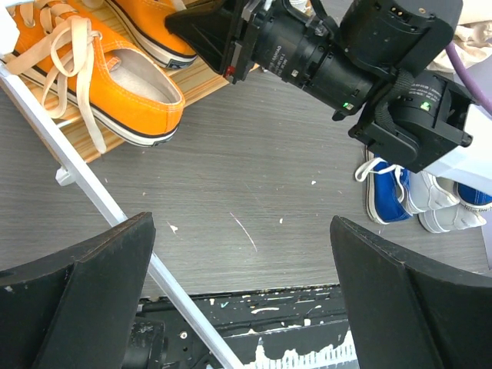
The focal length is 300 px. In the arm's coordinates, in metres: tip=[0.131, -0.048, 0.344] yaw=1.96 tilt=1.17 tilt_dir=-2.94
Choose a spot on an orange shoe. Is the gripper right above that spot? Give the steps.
Orange shoe: pixel (67, 51)
Spot straight below the gripper: (156, 247)
Error right in the image ≈ -0.113 m
Error up in the image ≈ 0.152 m
Image right, in the arm's axes = (cos(yaw), sin(yaw)) = (cos(1.96), sin(1.96)) = (-0.379, 0.925)
Image up, in the arm's axes = (-sin(yaw), cos(yaw)) = (-0.925, -0.379)
Move = error right · image right + error up · image up = -0.113 · (-0.379, 0.925) + 0.152 · (-0.925, -0.379) = (-0.098, -0.162) m
Target = tip + move = (0.131, -0.048) + (-0.098, -0.162) = (0.033, -0.210) m
Length of the move = √((-0.098)² + (-0.162)²) = 0.189 m
Lined up (within 0.02 m)? 0.189 ≥ 0.02, so no
